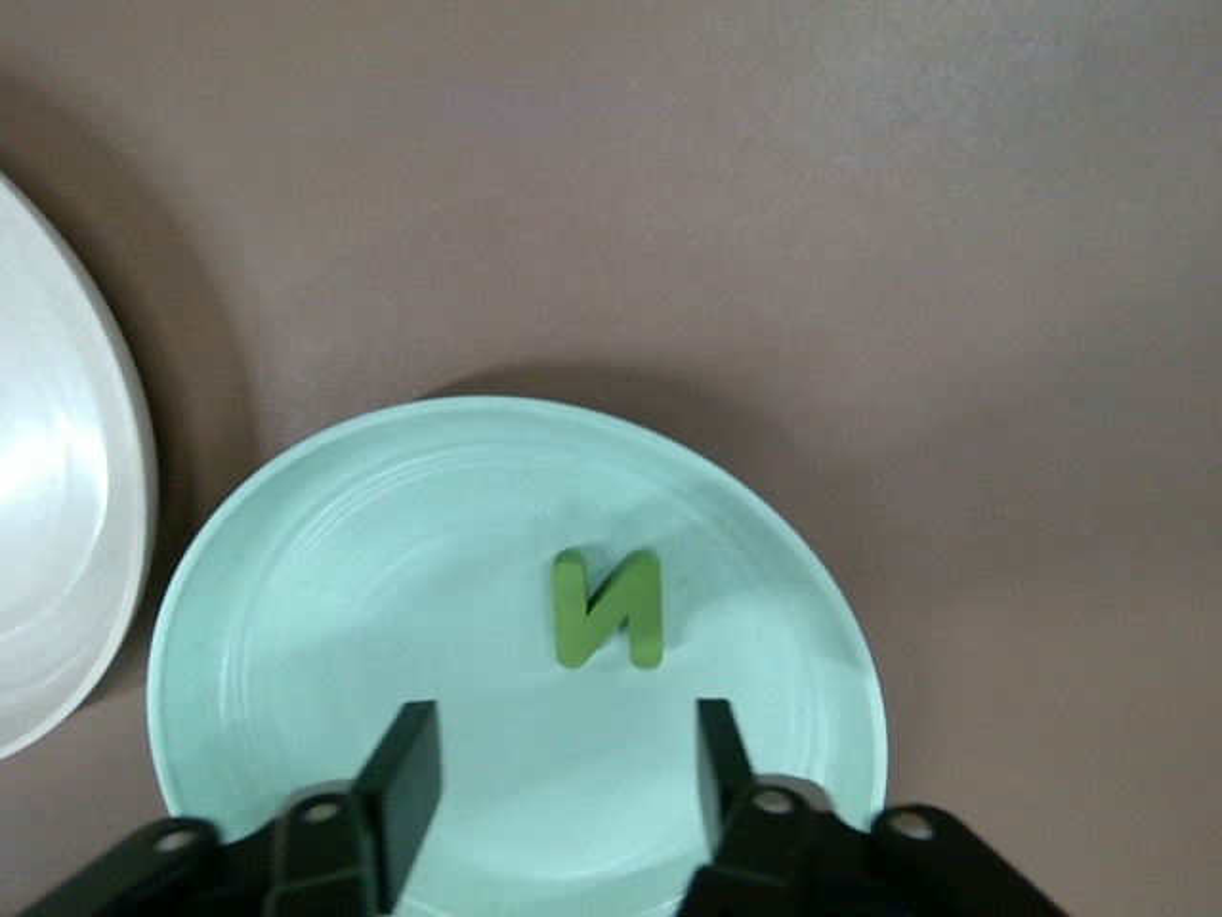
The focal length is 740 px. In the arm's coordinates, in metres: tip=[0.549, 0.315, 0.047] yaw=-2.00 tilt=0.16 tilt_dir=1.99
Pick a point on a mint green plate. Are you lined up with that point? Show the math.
Mint green plate: pixel (344, 575)
Spot straight below the gripper: (588, 646)
Error right in the image: about -0.072 m
Error up in the image: about 0.015 m
Image right, in the arm's axes = (cos(yaw), sin(yaw)) = (cos(-2.00), sin(-2.00)) = (-0.416, -0.909)
Image up, in the arm's axes = (-sin(yaw), cos(yaw)) = (0.909, -0.416)
Move = error right * image right + error up * image up = -0.072 * (-0.416, -0.909) + 0.015 * (0.909, -0.416) = (0.044, 0.059) m
New position = tip + move = (0.549, 0.315) + (0.044, 0.059) = (0.593, 0.374) m
Distance to move = sqrt(0.044^2 + 0.059^2) = 0.074 m
Lined up (within 0.02 m)? 0.074 >= 0.02, so no
